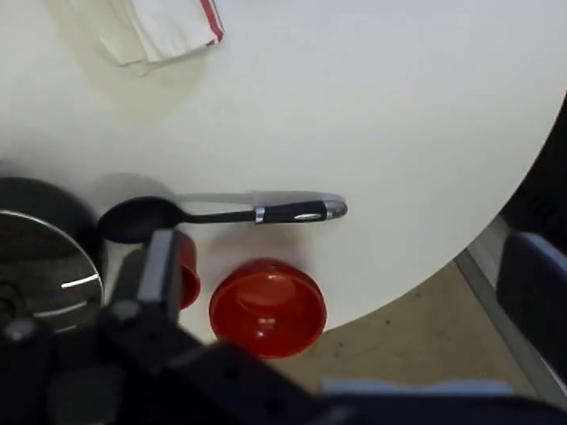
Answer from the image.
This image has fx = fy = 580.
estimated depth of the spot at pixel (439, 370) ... 208 centimetres
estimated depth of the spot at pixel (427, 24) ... 70 centimetres
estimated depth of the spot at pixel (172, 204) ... 77 centimetres
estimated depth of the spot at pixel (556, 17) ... 72 centimetres
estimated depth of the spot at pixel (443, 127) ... 78 centimetres
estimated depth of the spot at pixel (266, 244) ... 85 centimetres
